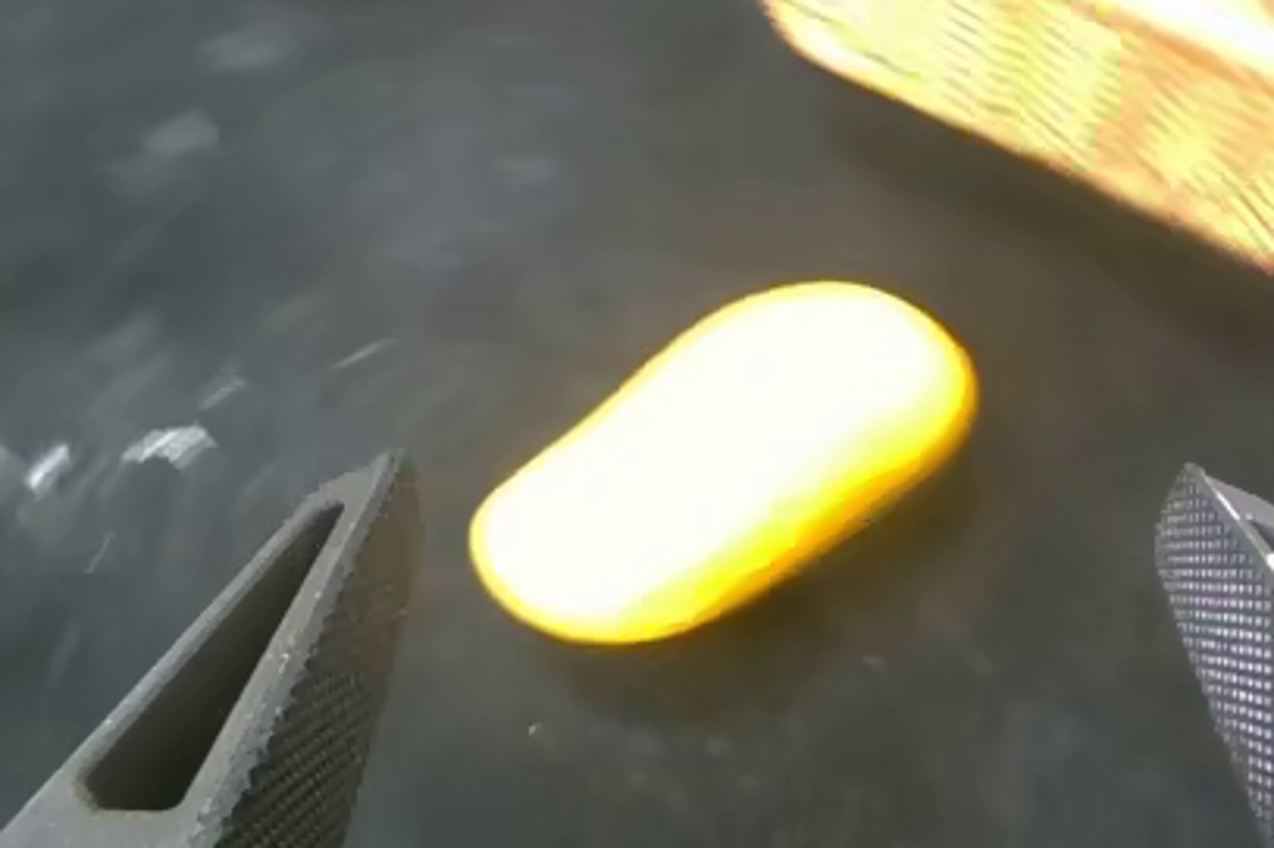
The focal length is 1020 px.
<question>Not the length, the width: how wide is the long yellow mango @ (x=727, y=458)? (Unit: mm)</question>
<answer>64 mm</answer>
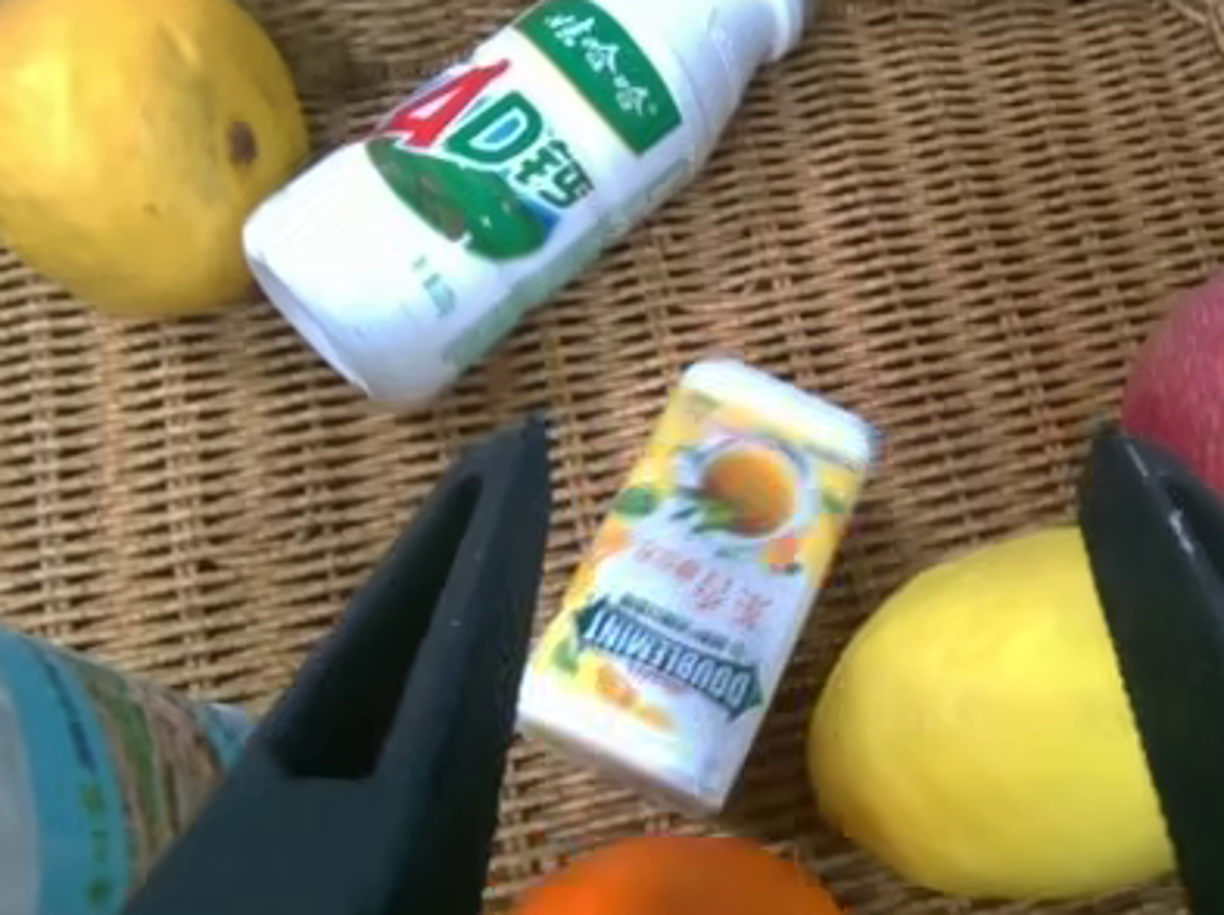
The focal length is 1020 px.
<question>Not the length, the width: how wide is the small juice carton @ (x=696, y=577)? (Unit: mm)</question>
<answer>40 mm</answer>
